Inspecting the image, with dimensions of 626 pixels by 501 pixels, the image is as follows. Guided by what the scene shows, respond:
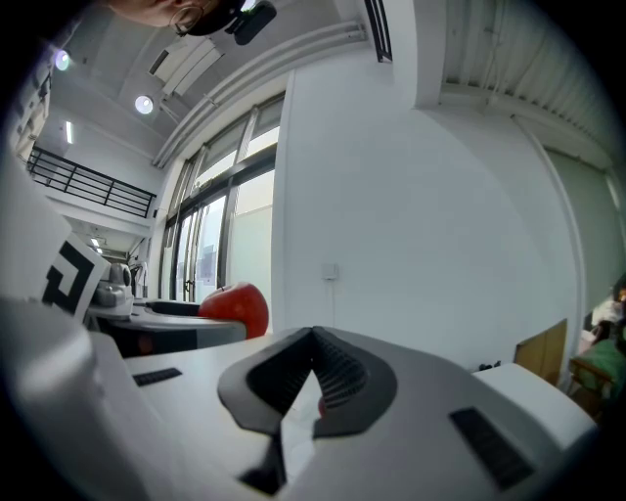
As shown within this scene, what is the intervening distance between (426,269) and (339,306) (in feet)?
1.46

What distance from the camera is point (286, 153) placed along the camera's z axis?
1.02m

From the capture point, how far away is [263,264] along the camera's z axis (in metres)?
1.28

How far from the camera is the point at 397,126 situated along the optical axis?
2.378ft

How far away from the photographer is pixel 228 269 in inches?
57.17

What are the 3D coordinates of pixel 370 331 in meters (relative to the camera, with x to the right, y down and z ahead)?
(0.263, 0.373, 0.620)

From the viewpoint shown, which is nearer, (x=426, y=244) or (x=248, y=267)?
(x=426, y=244)

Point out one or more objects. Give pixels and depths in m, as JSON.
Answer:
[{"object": "apple", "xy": [234, 307], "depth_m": 0.121}]

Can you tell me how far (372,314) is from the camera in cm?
63.3

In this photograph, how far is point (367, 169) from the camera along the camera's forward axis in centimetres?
75.8

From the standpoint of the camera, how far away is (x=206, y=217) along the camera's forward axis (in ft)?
5.91

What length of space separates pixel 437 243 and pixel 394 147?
24.12 inches

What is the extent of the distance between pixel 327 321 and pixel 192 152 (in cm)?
459.9

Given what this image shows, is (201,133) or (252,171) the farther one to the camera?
(201,133)

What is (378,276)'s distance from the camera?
0.65m

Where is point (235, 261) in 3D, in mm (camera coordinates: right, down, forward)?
(-824, 106, 1440)

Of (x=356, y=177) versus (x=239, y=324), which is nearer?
(x=239, y=324)

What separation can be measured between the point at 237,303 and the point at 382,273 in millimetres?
656
